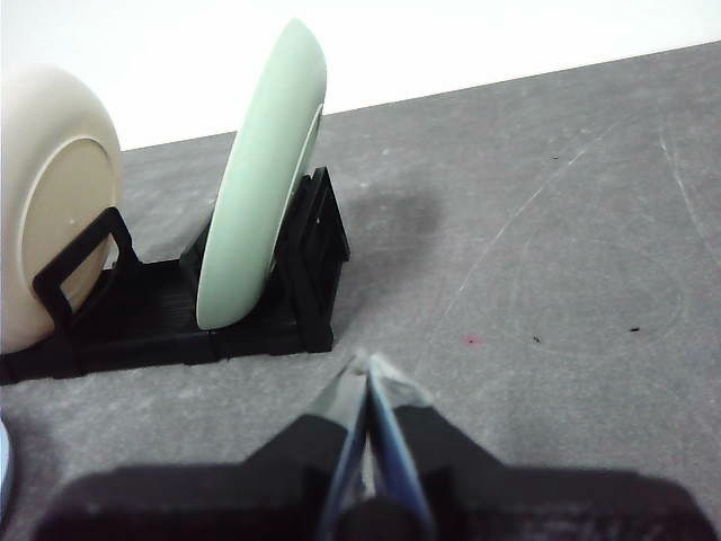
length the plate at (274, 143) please 175 millimetres
